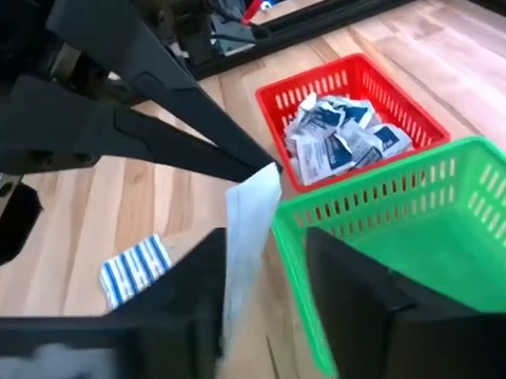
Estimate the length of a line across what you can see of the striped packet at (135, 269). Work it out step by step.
Physical size ≈ 6.5 cm
Endpoints: (103, 288), (166, 252)
Size in the image = √((166 − 103)² + (288 − 252)²) = 73 px
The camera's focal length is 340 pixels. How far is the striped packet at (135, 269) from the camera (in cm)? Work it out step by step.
Distance = focal length × physical size ÷ size in the image = 340 × 6.5 ÷ 73 = 30.3 cm
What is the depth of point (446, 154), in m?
0.228
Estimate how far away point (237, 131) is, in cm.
10.4
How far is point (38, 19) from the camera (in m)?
0.099
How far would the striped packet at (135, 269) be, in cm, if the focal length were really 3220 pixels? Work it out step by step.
Distance = focal length × physical size ÷ size in the image = 3220 × 6.5 ÷ 73 = 286.7 cm
